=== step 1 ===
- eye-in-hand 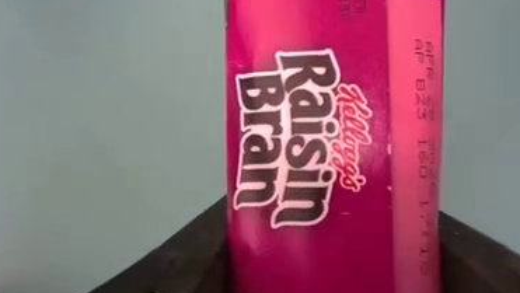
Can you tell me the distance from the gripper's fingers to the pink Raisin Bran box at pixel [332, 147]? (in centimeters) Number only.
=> 3.8
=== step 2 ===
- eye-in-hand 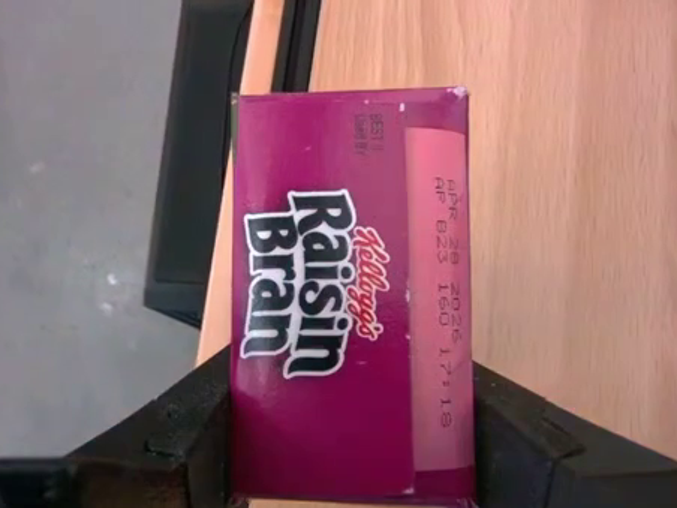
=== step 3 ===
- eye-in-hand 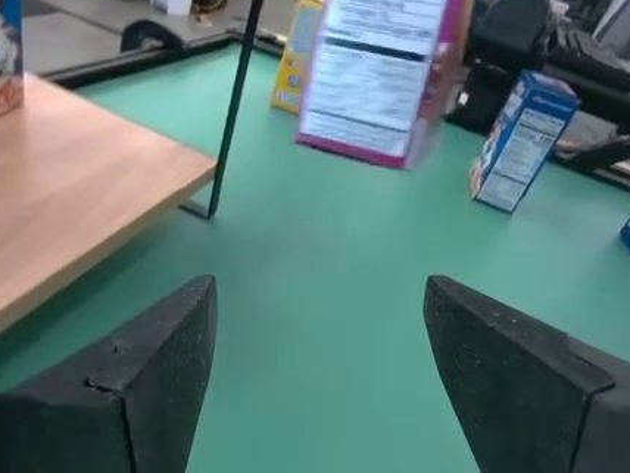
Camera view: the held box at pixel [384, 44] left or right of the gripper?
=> right
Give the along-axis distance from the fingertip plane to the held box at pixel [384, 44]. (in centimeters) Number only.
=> 6.6
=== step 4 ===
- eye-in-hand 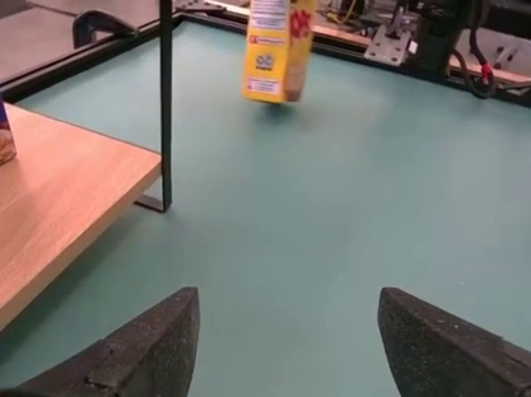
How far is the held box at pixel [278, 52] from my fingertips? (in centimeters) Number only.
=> 32.5
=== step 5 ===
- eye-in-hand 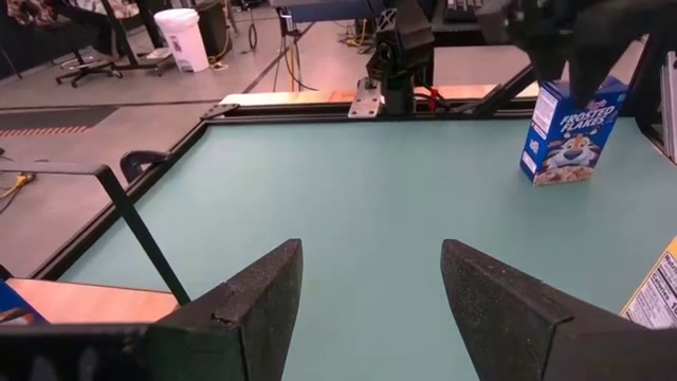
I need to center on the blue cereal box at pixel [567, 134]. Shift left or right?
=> right
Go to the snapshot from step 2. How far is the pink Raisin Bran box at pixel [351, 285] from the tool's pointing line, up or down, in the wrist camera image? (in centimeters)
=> 2.7 up
